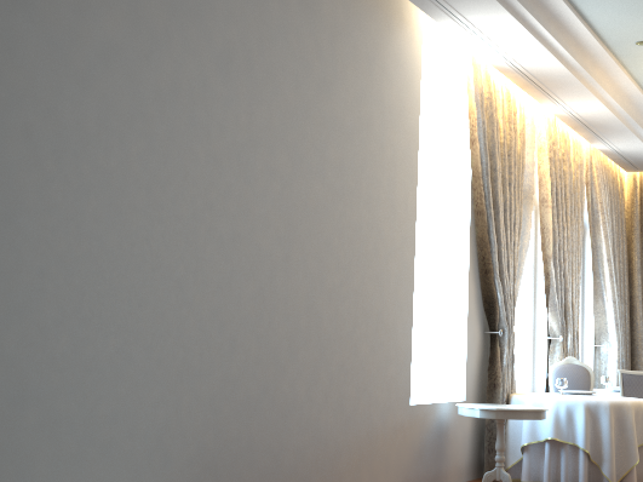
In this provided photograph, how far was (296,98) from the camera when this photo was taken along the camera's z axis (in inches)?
293

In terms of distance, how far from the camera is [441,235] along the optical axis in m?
10.7

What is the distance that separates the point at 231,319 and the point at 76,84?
1.93m

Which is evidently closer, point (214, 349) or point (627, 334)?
point (214, 349)

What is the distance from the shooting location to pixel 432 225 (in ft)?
35.3

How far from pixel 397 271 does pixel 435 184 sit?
6.71 ft

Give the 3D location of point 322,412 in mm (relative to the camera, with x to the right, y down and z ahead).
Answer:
(12, 1225, 7783)

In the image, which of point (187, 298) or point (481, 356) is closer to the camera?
point (187, 298)

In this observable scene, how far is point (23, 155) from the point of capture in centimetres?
511

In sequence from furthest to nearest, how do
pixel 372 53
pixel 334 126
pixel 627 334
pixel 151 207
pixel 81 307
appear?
pixel 627 334 → pixel 372 53 → pixel 334 126 → pixel 151 207 → pixel 81 307

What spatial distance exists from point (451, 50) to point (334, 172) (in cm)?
279

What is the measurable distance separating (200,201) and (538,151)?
7.08 meters

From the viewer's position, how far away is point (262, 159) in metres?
7.04

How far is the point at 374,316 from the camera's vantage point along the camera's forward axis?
8577 millimetres

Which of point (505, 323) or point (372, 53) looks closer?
point (372, 53)

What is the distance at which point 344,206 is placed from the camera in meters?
8.10

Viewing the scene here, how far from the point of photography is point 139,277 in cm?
590

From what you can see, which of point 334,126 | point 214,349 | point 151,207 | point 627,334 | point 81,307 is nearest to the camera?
point 81,307

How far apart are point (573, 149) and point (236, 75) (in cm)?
790

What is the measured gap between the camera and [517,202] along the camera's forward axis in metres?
11.4

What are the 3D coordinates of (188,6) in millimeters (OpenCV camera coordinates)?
(-782, -1377, 6292)

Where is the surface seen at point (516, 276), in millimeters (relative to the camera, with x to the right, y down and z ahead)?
(2045, 374, 11207)

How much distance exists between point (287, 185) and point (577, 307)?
693cm
